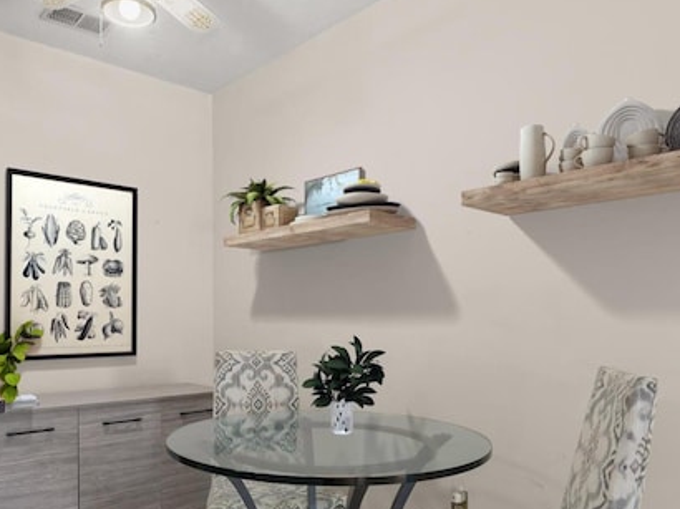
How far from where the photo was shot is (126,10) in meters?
2.14

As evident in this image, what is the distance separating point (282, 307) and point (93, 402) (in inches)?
46.8

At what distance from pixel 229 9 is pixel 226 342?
6.59 ft

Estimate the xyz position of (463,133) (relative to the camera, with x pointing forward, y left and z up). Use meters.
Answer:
(2.59, -0.53, 0.52)

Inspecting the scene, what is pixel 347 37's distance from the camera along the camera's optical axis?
3.11 metres

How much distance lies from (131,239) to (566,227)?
2486mm

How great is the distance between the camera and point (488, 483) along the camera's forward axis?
235 centimetres

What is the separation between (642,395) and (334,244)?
6.02ft

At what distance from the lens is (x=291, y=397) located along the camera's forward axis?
8.66ft

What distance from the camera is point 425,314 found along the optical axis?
266cm

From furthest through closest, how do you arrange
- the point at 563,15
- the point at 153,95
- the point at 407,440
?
the point at 153,95
the point at 563,15
the point at 407,440

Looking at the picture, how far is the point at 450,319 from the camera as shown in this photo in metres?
2.56

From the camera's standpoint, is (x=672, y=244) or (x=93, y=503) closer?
(x=672, y=244)

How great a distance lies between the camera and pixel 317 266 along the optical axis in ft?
10.3

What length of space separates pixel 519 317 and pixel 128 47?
8.55ft

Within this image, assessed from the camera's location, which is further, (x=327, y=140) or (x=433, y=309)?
(x=327, y=140)

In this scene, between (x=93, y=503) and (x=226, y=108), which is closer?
(x=93, y=503)

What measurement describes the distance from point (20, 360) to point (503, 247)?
7.49ft

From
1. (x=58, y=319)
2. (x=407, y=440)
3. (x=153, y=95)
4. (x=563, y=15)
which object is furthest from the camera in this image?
(x=153, y=95)

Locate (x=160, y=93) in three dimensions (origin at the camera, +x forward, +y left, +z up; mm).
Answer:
(3722, 1201, 1057)

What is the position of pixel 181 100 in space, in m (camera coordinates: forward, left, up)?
(3.84, 1.09, 1.04)

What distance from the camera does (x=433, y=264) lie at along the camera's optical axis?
2646 millimetres

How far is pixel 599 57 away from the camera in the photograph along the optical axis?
2.20 m
